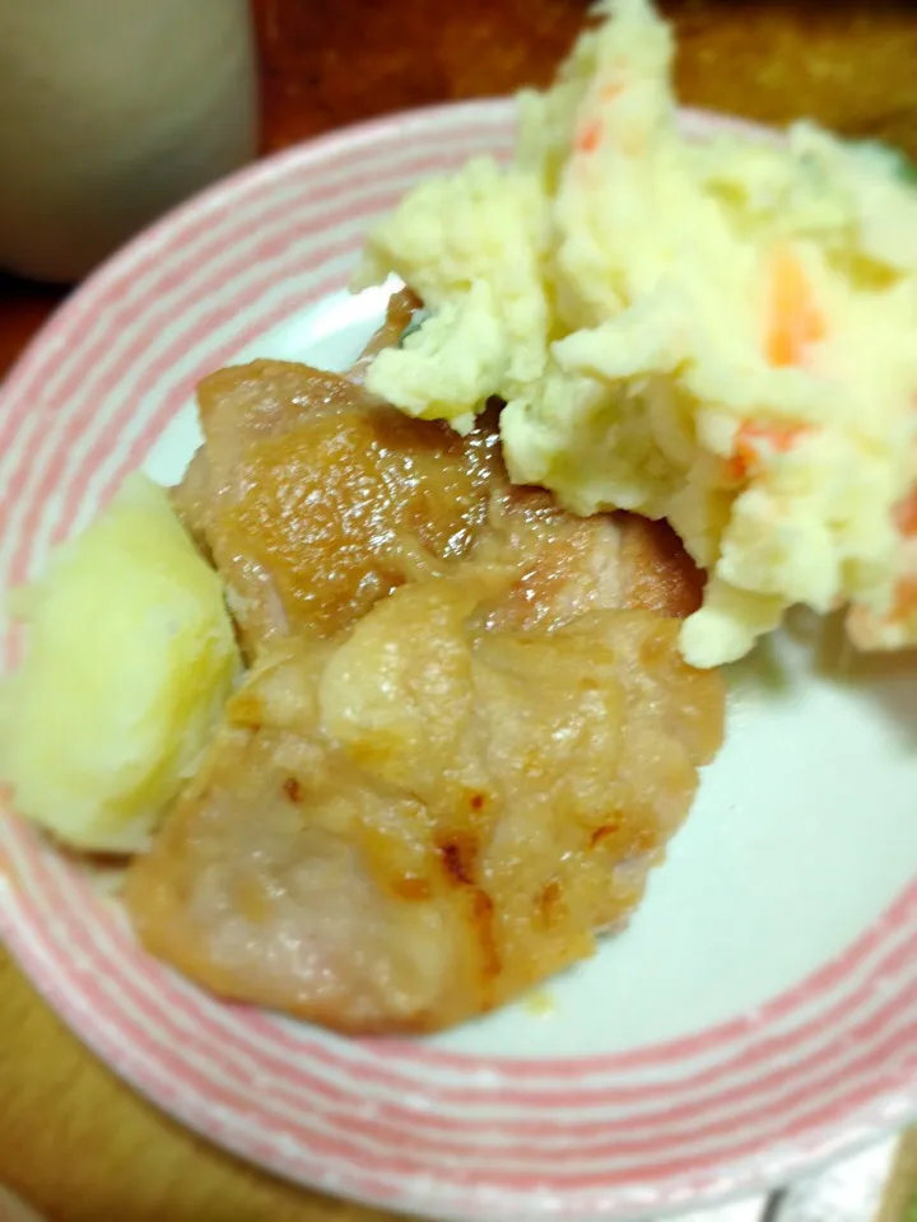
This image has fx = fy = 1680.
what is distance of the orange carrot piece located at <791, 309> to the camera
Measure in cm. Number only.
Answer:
26.1
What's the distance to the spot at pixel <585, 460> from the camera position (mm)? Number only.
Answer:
278
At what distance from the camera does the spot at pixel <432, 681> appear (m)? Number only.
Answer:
0.255
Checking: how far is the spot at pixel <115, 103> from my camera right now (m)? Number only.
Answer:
0.320
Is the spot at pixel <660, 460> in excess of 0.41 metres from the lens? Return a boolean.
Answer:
False
